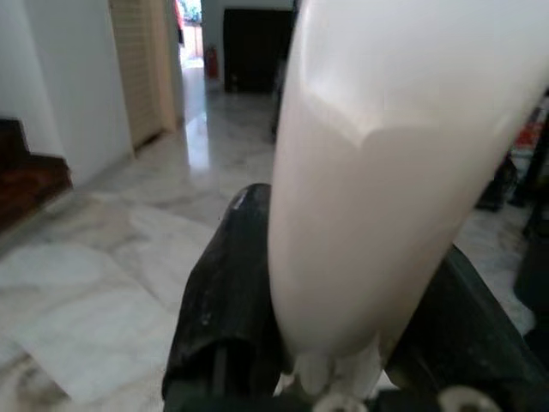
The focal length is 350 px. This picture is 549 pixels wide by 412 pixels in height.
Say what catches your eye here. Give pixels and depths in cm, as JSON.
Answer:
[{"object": "dustpan handle", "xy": [386, 172], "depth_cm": 6.1}]

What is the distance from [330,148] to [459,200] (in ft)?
0.086

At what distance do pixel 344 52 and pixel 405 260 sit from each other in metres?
0.041

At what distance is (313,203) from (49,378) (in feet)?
3.577

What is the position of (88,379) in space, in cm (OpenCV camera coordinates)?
(-46.5, 44.9, 88.3)

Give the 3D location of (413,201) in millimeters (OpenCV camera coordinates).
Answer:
(25, 0, 62)

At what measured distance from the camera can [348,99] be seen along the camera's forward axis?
59 mm

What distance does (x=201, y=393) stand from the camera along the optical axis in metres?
0.073

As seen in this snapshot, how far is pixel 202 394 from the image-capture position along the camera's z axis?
73 millimetres

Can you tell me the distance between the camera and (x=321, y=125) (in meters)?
0.062

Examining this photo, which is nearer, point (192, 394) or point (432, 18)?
point (432, 18)

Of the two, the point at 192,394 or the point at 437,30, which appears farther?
the point at 192,394

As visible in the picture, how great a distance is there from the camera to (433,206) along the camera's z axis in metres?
0.063

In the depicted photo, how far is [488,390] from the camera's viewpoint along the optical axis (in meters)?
0.071

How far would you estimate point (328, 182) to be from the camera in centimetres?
6.5

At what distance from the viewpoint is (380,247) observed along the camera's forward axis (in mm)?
67
